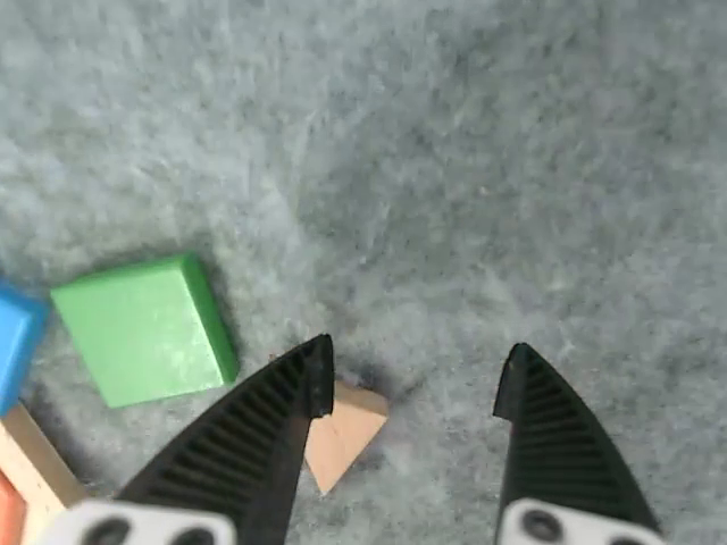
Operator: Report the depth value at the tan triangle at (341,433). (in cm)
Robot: about 13.5 cm
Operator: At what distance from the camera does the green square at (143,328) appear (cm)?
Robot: about 13.1 cm
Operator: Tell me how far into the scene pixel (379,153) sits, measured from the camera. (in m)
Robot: about 0.120 m
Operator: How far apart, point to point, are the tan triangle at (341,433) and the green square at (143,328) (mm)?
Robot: about 57 mm
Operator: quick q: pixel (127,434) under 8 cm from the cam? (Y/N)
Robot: N
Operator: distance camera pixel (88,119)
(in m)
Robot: about 0.123 m
